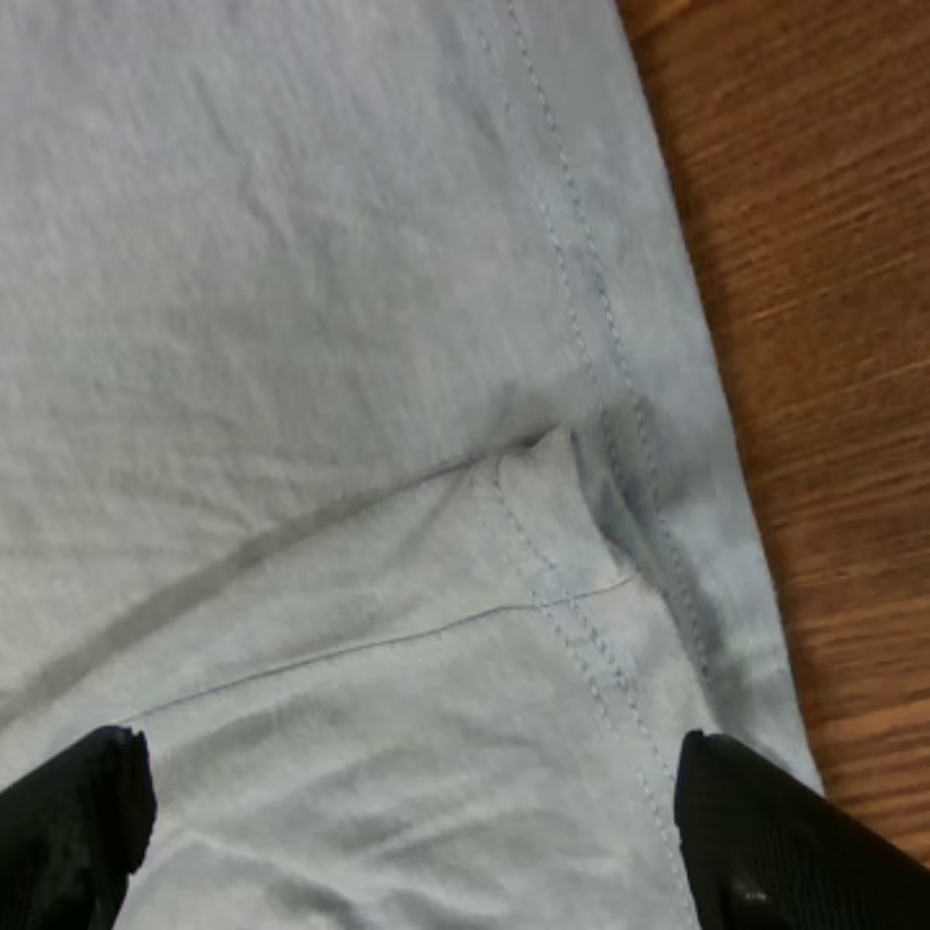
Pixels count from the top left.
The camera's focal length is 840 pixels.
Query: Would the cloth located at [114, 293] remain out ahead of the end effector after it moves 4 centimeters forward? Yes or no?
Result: Yes.
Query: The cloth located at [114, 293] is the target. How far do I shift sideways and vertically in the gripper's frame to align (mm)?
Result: The in-plane displacement from the gripper axis to the cloth located at [114, 293] amounts to 63 millimeters left and 31 millimeters up.
